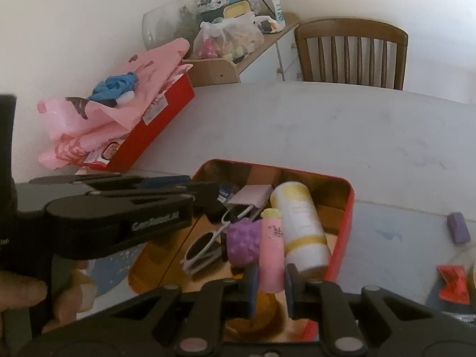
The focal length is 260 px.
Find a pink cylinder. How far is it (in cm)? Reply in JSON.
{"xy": [270, 262], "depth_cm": 14.3}
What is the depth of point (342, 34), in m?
0.847
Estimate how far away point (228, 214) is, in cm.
30.0
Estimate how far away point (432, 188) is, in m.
0.301
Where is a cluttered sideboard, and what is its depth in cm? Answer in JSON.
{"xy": [274, 61], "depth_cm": 77.1}
